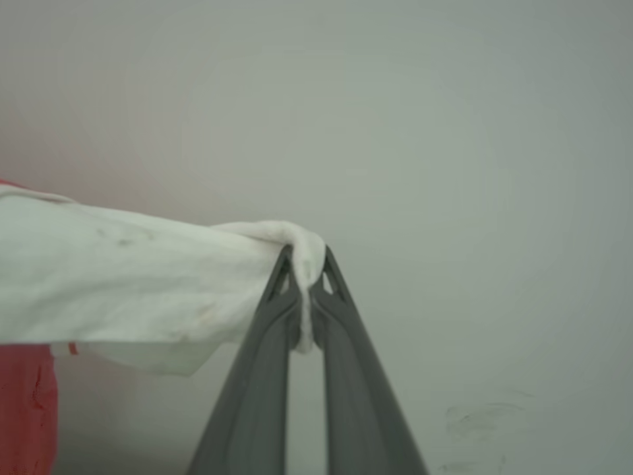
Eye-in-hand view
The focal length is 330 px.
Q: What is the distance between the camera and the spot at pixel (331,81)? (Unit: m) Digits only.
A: 0.244
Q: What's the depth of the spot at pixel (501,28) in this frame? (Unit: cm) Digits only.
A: 23.4
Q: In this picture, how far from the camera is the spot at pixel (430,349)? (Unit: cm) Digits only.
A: 34.5
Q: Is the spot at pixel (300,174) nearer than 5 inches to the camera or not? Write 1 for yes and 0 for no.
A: 0
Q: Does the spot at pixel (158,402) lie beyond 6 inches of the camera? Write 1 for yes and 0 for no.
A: 1
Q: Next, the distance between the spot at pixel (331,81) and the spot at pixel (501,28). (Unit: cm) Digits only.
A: 13.0
